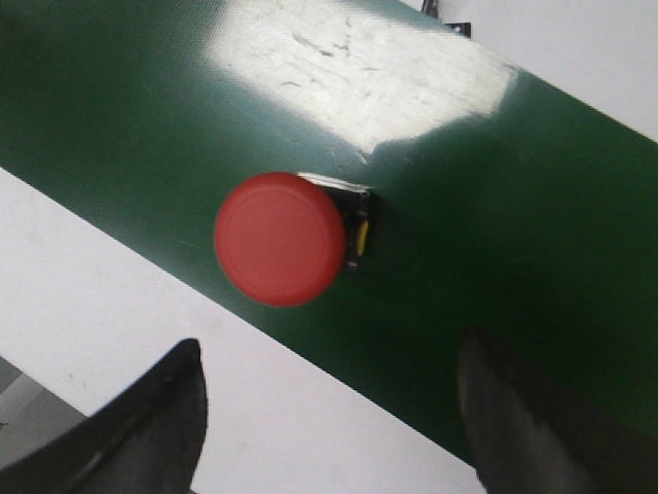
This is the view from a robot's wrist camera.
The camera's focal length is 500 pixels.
1. Report the depth value at pixel (296, 239). In centimeters, please. No need to be exact. Digits only.
13
2. Report the depth value at pixel (570, 87). In centimeters, please. No need to be exact. Digits only.
25
3. Report the depth value at pixel (344, 200). In centimeters, please. No need to be exact. Digits only.
20
4. Report the depth value at pixel (356, 427). In centimeters, please. No need to be exact. Digits only.
30
5. Report the depth value at pixel (311, 253). In centimeters, please. No need to be exact. Digits only.
13
